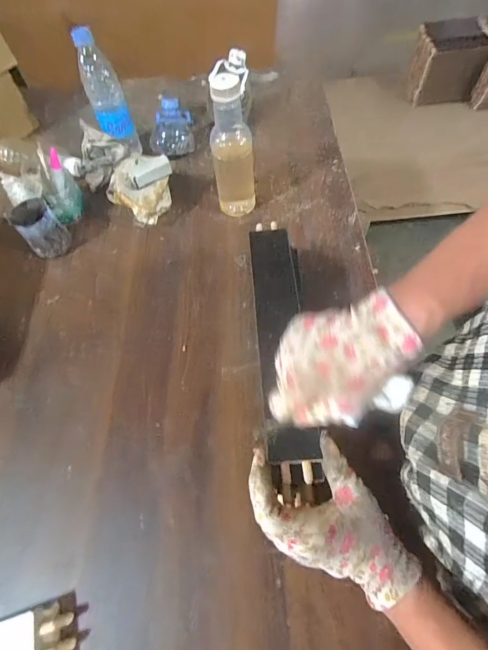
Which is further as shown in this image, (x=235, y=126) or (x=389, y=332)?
(x=235, y=126)

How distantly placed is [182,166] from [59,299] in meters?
0.362

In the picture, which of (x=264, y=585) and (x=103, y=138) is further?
(x=103, y=138)

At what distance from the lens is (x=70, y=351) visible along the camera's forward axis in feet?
1.628

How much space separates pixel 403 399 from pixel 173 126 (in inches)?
25.21

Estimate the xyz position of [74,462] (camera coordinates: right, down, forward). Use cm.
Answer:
(-20.8, 16.8, 42.5)

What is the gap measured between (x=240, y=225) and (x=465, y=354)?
427mm

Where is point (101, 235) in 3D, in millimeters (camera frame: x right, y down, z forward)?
(-253, -159, 605)

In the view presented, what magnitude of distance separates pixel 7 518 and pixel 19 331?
25.4 centimetres

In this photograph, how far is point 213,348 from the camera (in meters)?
0.484

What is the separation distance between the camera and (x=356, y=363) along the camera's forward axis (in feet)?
0.837

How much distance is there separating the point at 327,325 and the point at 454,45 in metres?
1.952

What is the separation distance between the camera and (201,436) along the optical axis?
16.95 inches

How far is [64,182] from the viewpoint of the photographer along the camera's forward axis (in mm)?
566

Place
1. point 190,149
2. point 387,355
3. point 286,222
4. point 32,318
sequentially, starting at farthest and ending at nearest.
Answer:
point 190,149
point 286,222
point 32,318
point 387,355

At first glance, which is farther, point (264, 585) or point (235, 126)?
point (235, 126)

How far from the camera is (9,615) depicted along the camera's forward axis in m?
0.344

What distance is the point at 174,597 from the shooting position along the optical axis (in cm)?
35.8

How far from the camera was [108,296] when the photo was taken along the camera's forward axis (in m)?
0.541

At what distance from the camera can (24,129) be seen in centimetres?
73.3

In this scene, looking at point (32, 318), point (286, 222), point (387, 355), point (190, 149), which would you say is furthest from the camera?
point (190, 149)

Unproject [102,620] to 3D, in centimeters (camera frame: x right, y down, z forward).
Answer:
(-14.3, 30.0, 35.3)

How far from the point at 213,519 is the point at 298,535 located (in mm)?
158
